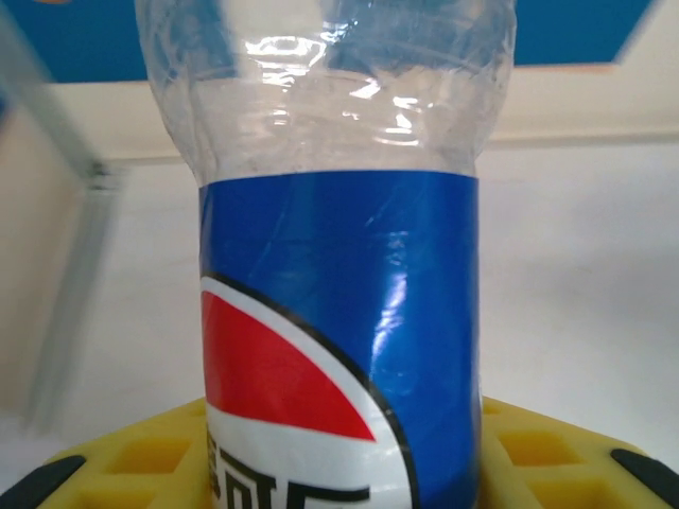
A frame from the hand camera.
For this image, determine the depth of the bottle at [340, 306]. Round it. Write numbers in words. -> Six centimetres
How far is pixel [654, 433] from where the picture was taken? Round it. Write numbers in words. -> Forty-six centimetres
how far away is pixel [183, 251] from the camera in this shot
Round it. Write numbers in words. -> Fifty-seven centimetres
